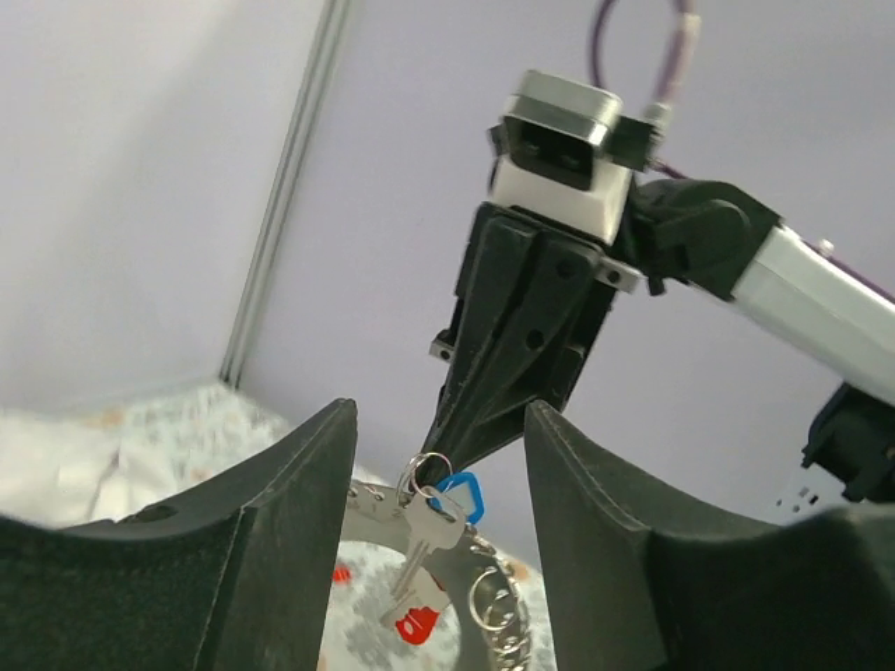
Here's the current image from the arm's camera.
**How far should you strafe to line up with the blue key?**
Right 9 millimeters.

**How far does the hand have to reach forward to get level with the blue key?
1. 18 millimeters
2. 30 millimeters
3. 82 millimeters
4. 50 millimeters**
1

